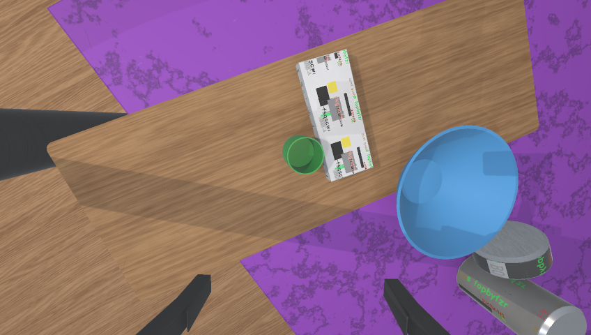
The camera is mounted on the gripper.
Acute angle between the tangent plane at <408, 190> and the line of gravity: 90 deg
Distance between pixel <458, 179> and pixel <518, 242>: 4.2 inches
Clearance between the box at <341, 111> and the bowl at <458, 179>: 1.3 inches
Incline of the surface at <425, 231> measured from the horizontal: 56 deg
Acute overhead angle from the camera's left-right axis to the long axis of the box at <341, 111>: 73 deg
